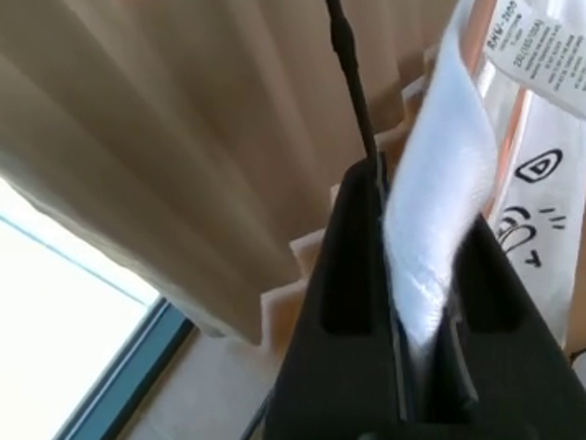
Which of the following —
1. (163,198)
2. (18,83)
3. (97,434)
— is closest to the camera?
(18,83)

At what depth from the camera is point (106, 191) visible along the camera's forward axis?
2.706 feet

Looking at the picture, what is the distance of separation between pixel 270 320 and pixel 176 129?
762 mm

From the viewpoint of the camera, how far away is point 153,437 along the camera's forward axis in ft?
4.638

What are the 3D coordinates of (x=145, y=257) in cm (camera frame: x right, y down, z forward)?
(-23.6, 6.1, 92.6)

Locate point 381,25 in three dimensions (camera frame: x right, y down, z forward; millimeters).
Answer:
(212, -463, 1254)

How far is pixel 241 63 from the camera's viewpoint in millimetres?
932

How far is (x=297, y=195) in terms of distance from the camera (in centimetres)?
132.5

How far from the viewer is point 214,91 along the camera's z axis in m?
0.951

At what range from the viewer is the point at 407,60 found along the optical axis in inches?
57.26

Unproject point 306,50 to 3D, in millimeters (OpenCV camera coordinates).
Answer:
(32, -352, 1113)

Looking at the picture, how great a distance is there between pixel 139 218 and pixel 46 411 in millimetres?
825

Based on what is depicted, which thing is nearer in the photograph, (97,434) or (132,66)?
(132,66)

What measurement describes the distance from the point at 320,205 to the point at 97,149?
703mm

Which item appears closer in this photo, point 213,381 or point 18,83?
point 18,83

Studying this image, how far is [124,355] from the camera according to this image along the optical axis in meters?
1.521

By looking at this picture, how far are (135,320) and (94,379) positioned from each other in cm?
17.9

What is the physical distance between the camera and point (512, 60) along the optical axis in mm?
123

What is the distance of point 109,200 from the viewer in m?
0.833

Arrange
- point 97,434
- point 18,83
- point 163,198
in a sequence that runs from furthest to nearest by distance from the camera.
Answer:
point 97,434, point 163,198, point 18,83

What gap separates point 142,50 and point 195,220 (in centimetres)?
38.3

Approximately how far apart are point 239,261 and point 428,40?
84.9cm
